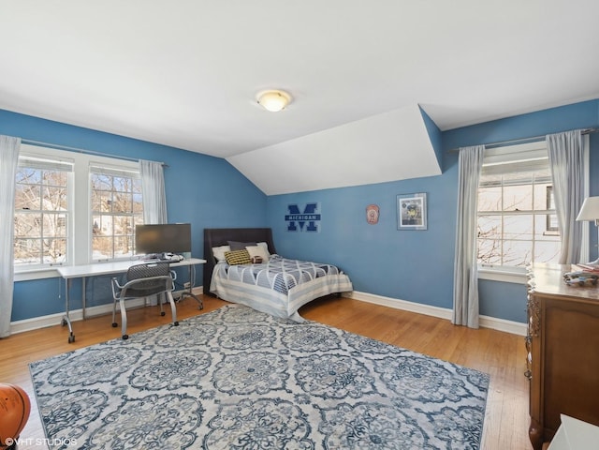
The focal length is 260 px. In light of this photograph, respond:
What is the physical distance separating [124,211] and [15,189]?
1.14 m

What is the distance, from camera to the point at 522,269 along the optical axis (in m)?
3.07

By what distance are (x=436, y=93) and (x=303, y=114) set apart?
1.39 meters

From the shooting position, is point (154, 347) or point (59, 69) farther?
point (154, 347)

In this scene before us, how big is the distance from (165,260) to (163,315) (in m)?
0.76

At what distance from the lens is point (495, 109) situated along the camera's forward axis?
286 cm

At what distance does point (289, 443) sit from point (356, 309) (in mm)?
2484

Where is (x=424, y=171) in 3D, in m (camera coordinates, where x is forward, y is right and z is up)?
(3.58, 1.72, 0.74)

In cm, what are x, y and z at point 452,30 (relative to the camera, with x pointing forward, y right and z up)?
(170, 100, 127)

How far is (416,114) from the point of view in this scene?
9.46ft

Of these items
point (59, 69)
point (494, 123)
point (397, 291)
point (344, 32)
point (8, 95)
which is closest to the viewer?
point (344, 32)

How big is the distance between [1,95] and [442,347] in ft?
16.6

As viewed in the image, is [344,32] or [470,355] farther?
[470,355]

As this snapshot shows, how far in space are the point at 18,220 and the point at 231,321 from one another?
2791 mm

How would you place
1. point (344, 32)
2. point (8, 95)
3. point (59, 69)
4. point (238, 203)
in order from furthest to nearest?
point (238, 203)
point (8, 95)
point (59, 69)
point (344, 32)

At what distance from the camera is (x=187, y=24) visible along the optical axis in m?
1.66

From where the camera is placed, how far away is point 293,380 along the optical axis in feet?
6.81

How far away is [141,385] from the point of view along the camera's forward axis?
2.01 metres

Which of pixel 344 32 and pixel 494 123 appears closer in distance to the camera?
pixel 344 32

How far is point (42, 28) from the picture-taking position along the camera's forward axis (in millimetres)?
1692

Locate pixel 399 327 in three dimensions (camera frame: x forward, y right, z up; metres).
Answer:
(3.17, 1.21, -1.24)

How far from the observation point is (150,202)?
12.9 feet

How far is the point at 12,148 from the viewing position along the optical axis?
2.90 m
